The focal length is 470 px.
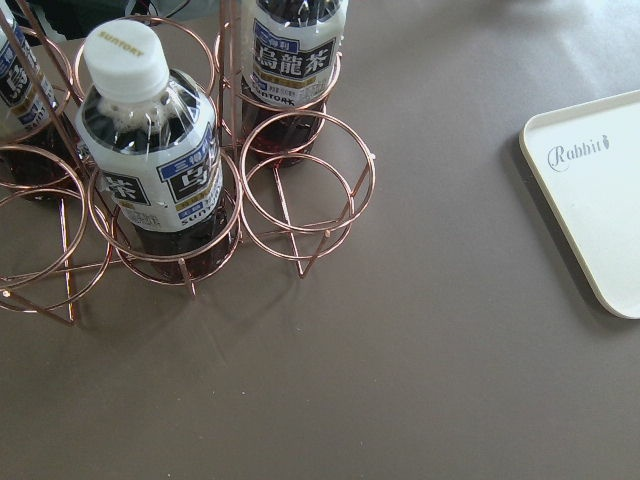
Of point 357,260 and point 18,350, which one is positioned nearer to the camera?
point 18,350

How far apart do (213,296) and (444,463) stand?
0.225m

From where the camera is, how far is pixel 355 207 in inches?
16.62

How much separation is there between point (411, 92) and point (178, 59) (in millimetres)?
230

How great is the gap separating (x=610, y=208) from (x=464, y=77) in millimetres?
201

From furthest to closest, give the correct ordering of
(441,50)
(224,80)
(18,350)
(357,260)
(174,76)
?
(441,50) → (357,260) → (18,350) → (224,80) → (174,76)

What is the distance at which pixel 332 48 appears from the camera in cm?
28.0

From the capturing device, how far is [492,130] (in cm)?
47.9

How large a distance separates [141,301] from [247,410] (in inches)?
4.62

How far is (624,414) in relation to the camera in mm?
407

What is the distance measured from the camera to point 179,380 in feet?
1.145

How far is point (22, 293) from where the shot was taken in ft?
1.142

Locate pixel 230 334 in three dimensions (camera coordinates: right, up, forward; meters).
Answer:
(-0.071, -0.072, 0.367)

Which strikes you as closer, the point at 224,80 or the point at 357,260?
the point at 224,80

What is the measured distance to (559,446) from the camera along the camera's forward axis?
387mm

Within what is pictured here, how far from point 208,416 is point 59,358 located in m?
0.116

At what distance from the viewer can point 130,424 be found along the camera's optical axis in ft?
1.094

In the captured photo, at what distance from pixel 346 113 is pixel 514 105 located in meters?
0.188

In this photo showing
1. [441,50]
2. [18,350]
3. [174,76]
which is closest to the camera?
[174,76]

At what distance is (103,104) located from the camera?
0.204 meters

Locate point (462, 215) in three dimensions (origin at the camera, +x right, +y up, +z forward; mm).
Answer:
(134, 26, 441)

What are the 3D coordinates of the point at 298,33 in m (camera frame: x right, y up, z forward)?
(-0.012, 0.116, 0.258)
